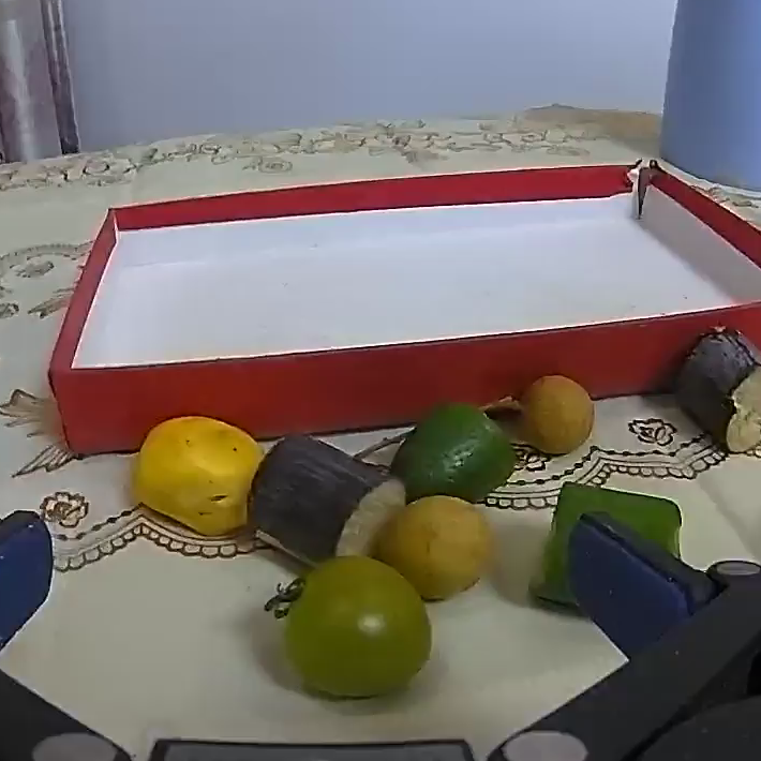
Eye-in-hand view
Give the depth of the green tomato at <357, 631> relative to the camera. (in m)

0.173 m.

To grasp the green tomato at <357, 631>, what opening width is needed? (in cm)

3.4 cm.

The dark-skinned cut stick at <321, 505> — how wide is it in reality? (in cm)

3.8 cm.

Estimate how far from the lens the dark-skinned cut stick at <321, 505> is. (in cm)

21.3 cm.

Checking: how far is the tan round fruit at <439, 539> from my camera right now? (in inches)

8.1 in.

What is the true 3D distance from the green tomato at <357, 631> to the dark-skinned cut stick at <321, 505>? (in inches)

1.8 in.

